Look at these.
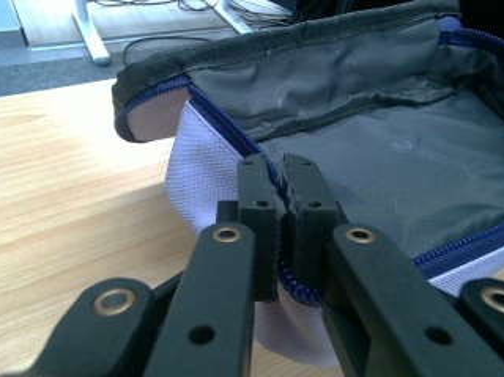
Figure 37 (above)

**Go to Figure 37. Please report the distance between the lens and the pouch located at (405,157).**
about 180 mm

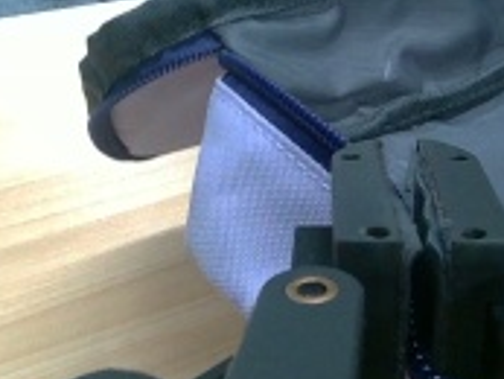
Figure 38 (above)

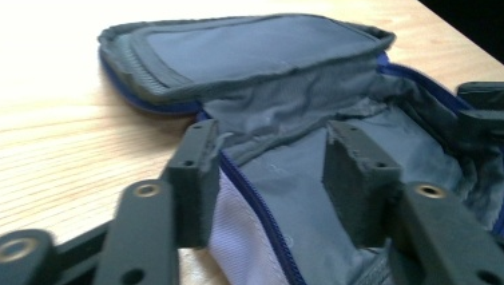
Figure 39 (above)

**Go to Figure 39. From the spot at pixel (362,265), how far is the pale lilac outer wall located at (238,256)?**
about 65 mm

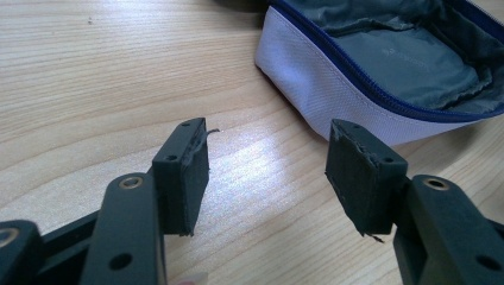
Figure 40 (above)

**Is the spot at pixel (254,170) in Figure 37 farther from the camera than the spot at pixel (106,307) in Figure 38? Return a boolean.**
false

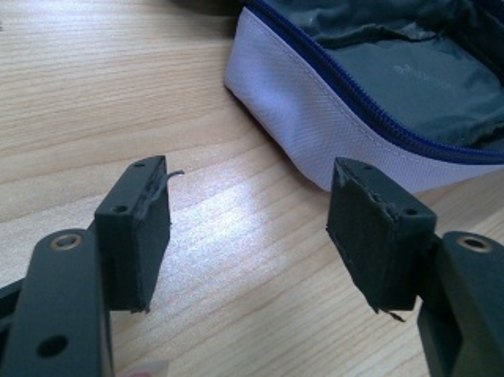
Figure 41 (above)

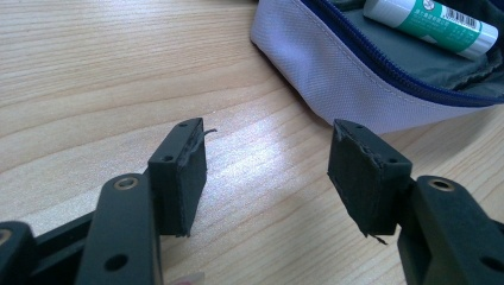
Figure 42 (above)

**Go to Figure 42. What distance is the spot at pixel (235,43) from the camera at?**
about 152 mm

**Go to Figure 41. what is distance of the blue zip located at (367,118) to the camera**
about 121 mm

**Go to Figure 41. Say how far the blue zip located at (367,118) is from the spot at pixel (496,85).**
about 188 mm

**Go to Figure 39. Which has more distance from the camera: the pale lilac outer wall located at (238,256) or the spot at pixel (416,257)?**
the pale lilac outer wall located at (238,256)

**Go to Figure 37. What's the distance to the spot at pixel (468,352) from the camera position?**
about 47 mm

